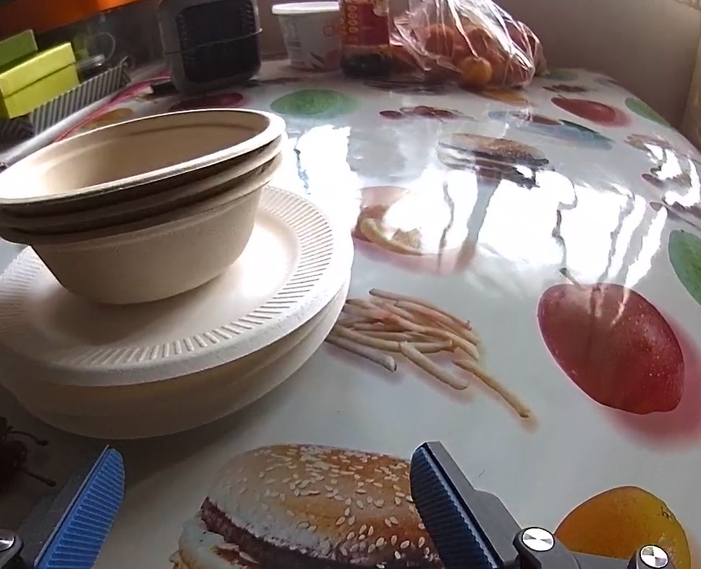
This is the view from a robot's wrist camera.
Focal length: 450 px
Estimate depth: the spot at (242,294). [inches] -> 6.8 inches
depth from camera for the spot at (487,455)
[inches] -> 5.5 inches
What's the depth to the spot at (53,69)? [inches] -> 19.6 inches
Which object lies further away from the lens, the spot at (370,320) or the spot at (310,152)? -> the spot at (310,152)
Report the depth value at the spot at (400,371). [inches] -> 6.6 inches
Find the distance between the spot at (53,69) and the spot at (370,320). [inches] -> 24.9 inches
